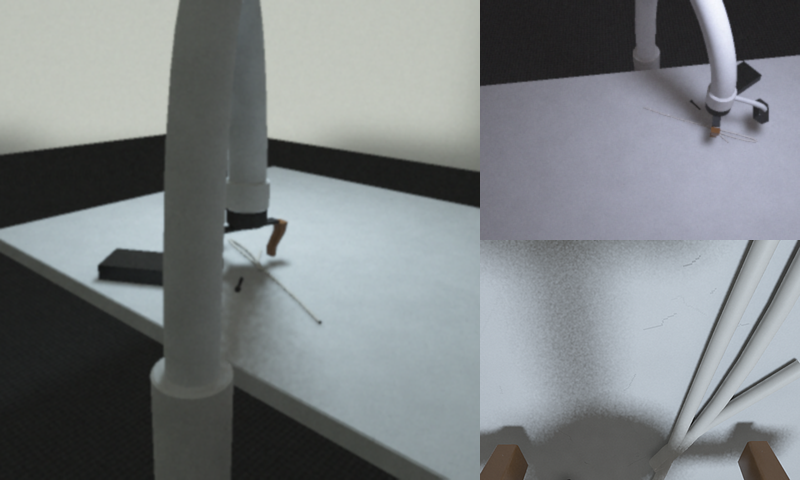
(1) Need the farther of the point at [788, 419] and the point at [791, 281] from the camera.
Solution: the point at [788, 419]
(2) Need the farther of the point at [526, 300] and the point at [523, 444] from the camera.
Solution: the point at [523, 444]
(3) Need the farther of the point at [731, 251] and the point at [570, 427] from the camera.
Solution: the point at [570, 427]
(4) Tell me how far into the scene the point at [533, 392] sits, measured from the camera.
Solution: 10.2 centimetres
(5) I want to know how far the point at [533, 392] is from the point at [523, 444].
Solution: 4.0 centimetres
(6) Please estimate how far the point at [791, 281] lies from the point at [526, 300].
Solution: 7.7 centimetres
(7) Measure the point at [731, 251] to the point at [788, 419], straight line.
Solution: 8.9 centimetres
